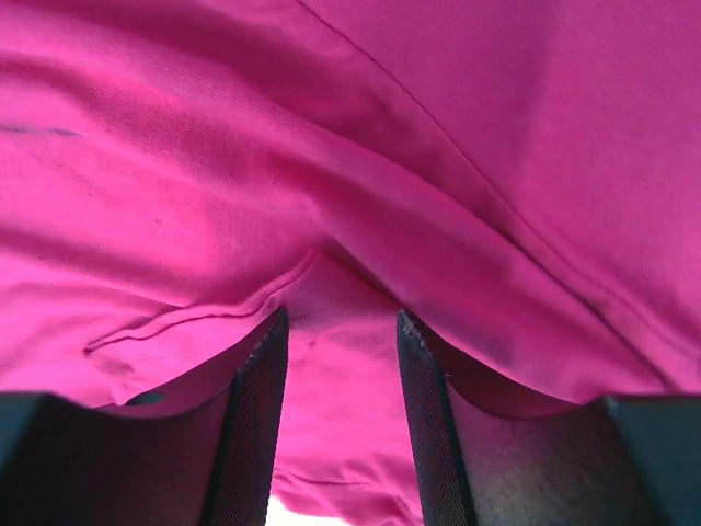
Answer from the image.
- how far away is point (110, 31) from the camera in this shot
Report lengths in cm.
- Depth: 11.0 cm.
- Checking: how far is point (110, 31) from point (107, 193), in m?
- About 0.056 m.
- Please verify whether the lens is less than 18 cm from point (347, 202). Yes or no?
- yes
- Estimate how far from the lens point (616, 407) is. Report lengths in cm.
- 3.4 cm.
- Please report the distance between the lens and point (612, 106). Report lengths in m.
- Its depth is about 0.101 m.
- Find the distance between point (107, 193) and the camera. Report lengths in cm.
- About 14.6 cm from the camera.
